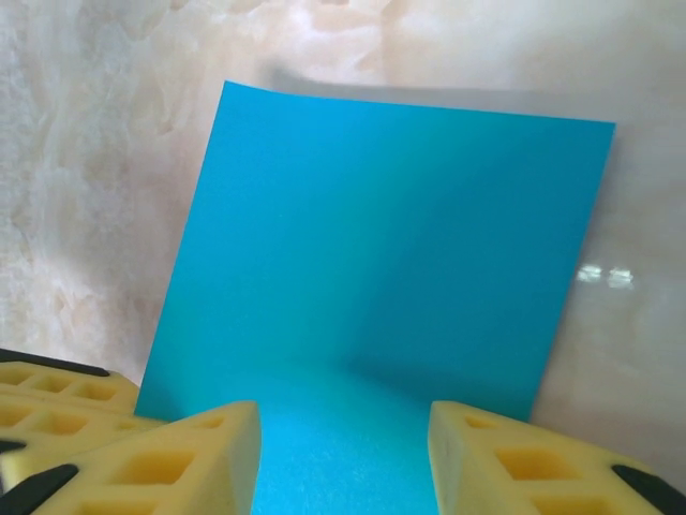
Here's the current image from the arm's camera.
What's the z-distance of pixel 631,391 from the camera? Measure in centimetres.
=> 7.7 centimetres
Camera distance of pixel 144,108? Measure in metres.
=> 0.175 metres
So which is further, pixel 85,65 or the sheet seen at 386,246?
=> pixel 85,65
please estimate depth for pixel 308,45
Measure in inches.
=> 4.7 inches
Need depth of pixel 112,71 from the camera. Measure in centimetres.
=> 19.1 centimetres
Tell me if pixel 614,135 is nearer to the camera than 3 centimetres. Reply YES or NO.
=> NO
